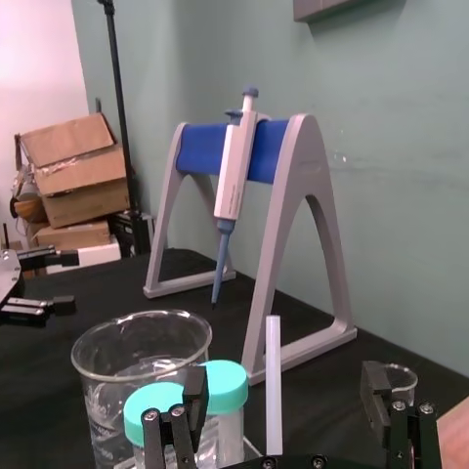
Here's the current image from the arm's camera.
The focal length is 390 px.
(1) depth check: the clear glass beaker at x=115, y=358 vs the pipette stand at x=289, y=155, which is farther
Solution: the pipette stand
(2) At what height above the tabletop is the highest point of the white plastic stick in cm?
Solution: about 17.0cm
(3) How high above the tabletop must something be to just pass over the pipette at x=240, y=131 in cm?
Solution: about 27.4cm
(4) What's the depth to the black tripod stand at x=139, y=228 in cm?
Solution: about 121.1cm
